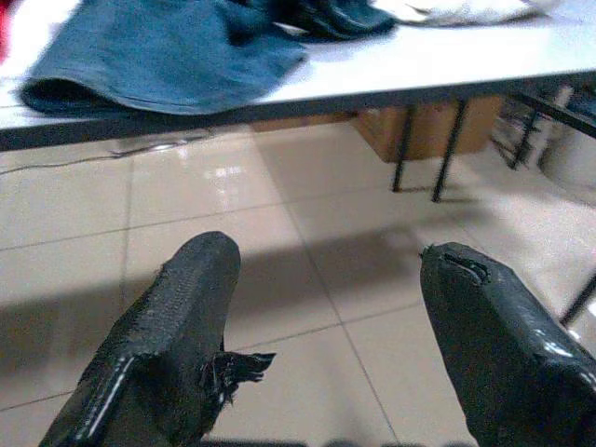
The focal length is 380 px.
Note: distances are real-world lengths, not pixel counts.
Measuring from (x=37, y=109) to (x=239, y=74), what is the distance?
146 millimetres

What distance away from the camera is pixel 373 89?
33.1cm

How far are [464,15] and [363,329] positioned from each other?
0.728 meters

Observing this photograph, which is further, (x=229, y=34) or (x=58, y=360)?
(x=58, y=360)

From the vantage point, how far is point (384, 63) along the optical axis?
39.1cm

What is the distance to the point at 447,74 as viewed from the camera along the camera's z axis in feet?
1.220

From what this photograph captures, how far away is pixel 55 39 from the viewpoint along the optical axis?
0.849ft

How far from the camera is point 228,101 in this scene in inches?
11.26

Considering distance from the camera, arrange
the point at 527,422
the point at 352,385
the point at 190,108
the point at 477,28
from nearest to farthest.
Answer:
the point at 527,422 < the point at 190,108 < the point at 477,28 < the point at 352,385

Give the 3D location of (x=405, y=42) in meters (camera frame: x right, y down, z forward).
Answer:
(0.129, -0.223, 0.461)

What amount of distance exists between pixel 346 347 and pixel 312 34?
72.7 centimetres

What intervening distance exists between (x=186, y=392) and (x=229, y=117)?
260 millimetres

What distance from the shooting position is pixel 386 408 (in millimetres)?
833

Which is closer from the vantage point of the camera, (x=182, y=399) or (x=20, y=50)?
(x=182, y=399)

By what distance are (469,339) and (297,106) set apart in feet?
0.883

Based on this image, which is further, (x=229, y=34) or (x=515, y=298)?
(x=229, y=34)

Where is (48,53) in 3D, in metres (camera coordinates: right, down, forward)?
(-0.166, -0.113, 0.249)

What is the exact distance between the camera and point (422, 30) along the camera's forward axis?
0.516 meters

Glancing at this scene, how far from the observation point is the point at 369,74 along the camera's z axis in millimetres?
364

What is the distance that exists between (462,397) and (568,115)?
1.013 metres

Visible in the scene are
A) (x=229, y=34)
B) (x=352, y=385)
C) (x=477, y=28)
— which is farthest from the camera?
(x=352, y=385)

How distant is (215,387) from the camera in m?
0.074

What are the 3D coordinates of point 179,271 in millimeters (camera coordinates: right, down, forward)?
(-24, 9, 76)
